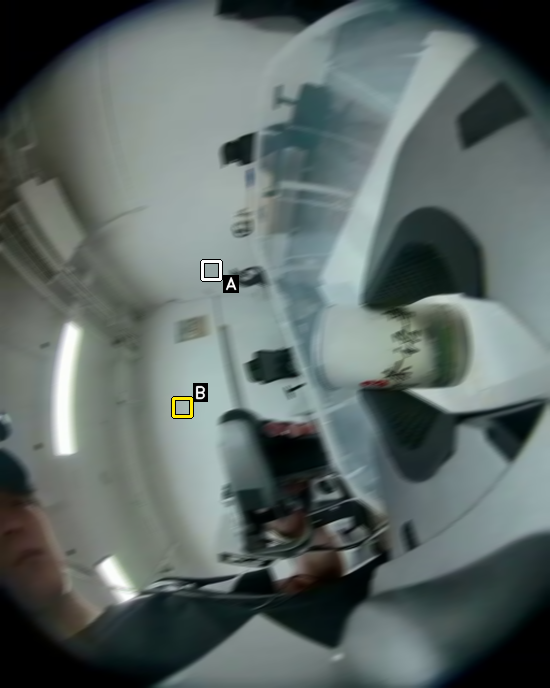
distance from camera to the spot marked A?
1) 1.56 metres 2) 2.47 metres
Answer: 2
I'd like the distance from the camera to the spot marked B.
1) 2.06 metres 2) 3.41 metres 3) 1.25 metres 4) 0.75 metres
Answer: 1
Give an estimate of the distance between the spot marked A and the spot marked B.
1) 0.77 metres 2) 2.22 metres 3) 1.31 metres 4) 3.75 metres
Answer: 2
